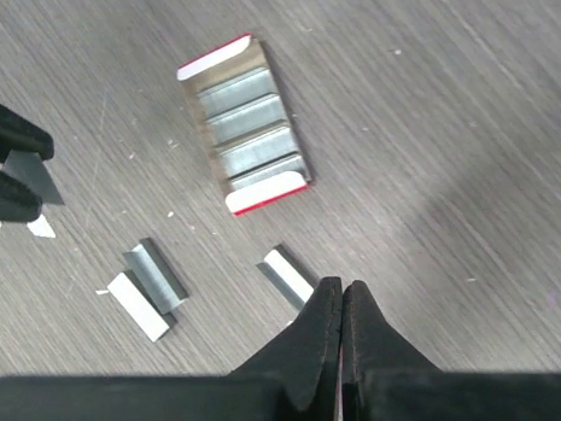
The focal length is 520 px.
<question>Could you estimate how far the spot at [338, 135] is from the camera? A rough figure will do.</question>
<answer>9 inches</answer>
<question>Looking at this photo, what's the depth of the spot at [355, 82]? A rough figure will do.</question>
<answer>9 inches</answer>
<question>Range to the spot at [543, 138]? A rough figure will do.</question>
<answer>8 inches</answer>
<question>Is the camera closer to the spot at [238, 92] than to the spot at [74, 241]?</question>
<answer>yes</answer>
